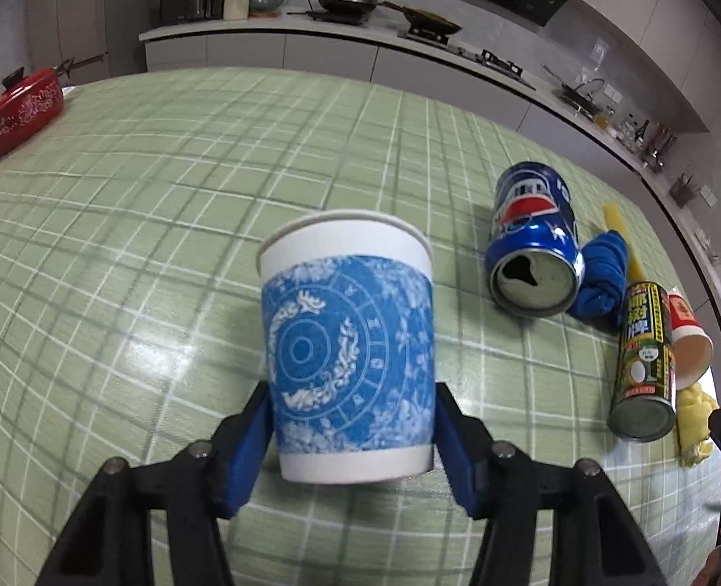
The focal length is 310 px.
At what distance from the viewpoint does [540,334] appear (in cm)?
17.7

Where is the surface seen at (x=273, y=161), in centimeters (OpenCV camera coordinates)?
(-6.6, -10.2, 21.8)

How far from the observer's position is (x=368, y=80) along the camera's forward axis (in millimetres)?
1240

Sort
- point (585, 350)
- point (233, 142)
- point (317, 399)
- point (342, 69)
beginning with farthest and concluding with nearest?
point (342, 69) → point (233, 142) → point (585, 350) → point (317, 399)

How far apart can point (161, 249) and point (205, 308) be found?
0.177 feet

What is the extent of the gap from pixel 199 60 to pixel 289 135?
5.337 feet

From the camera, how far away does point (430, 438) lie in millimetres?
95

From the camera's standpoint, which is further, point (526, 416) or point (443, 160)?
point (443, 160)

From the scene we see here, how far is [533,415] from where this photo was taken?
0.473 ft

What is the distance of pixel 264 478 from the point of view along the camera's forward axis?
106 mm

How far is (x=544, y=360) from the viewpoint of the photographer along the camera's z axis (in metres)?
0.17

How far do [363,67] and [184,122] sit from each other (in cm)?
131.6

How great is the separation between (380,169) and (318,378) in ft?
0.65

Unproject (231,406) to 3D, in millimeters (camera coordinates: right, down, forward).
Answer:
(-55, 48, 118)

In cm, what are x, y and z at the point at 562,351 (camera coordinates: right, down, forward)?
(13.6, 3.7, 17.4)

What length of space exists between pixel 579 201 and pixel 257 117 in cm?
39.3

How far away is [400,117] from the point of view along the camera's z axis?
0.31 meters

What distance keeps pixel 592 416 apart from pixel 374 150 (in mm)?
268

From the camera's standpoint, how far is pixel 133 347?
120mm

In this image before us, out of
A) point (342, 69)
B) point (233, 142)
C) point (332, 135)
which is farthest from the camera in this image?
point (342, 69)

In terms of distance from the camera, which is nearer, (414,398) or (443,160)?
(414,398)

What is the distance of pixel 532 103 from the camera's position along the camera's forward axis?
1.16 metres

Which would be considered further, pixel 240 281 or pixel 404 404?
pixel 240 281
